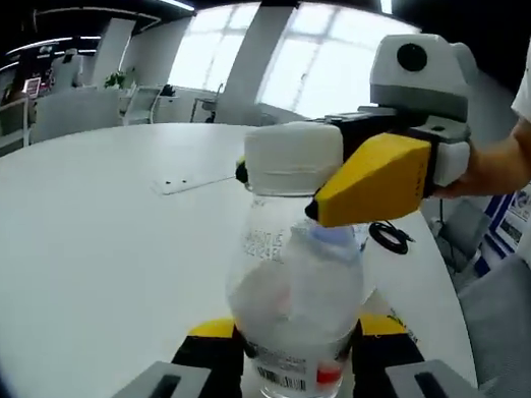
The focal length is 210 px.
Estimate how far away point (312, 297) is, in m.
0.073
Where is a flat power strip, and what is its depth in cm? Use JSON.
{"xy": [192, 181], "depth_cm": 37.8}
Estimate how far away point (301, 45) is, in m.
2.142
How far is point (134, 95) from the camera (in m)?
1.389
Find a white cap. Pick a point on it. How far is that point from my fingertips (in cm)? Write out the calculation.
Where the fingertips would meet: at (293, 305), depth ≈ 12.4 cm
White cap: at (292, 158), depth ≈ 6.2 cm
Forward = object depth - fingertip depth = 6.2 - 12.4 = -6.2 cm
Right of the fingertips ≈ 0.1 cm
Down from the fingertips ≈ -7.0 cm
Total distance = √(forward² + right² + down²) = √((-6.2)² + 0.1² + (-7.0)²) = 9.4 cm
